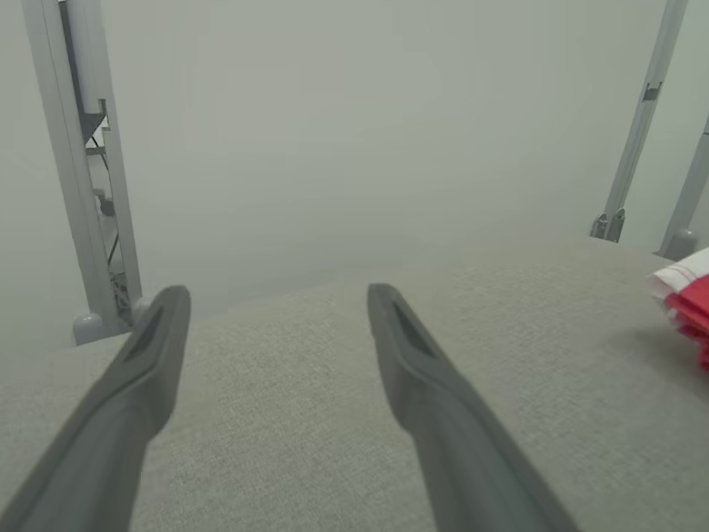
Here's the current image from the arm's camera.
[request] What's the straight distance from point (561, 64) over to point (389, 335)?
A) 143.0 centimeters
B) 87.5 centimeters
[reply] B
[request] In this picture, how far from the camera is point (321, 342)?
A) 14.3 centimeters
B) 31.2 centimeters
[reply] B
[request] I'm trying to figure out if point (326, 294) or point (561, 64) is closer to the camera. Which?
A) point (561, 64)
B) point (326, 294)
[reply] B
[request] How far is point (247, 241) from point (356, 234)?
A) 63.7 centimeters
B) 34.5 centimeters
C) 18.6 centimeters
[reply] C
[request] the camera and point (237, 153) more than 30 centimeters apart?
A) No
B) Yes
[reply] B
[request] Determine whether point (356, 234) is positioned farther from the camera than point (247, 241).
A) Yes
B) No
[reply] A
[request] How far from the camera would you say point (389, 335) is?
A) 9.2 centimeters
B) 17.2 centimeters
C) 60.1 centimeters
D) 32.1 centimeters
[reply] A
